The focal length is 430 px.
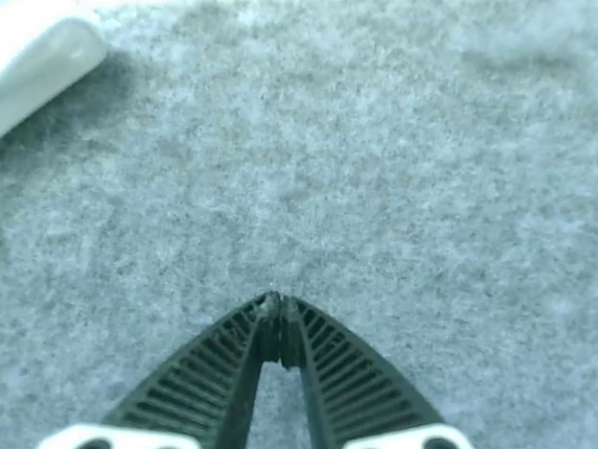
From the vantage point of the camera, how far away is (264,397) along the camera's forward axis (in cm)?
13.5

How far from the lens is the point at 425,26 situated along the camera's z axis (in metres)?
0.146

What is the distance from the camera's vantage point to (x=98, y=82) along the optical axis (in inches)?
6.42

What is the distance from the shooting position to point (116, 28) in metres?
0.166

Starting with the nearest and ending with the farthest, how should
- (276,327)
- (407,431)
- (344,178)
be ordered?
(407,431)
(276,327)
(344,178)

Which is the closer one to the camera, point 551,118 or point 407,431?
point 407,431

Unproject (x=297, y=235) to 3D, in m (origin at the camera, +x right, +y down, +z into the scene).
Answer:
(0.000, 0.004, 0.141)

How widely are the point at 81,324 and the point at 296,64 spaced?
11.5 centimetres

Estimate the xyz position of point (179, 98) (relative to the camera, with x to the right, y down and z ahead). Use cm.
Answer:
(-4.3, -4.5, 15.6)

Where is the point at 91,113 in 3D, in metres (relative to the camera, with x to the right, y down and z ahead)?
(-0.076, -0.041, 0.161)

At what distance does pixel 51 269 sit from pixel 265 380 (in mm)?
85

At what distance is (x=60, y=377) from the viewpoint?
14.7 cm

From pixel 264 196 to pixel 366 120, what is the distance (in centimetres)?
4.3

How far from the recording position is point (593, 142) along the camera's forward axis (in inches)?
5.14

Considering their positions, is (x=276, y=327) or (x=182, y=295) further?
(x=182, y=295)

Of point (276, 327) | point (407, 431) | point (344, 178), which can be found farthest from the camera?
point (344, 178)

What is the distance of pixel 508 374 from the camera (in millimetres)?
124

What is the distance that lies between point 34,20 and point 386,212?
0.411ft

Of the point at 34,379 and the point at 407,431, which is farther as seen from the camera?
the point at 34,379

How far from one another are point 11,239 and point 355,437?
0.143 meters

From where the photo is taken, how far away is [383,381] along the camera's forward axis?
9.1 cm

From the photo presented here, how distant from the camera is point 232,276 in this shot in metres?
0.143
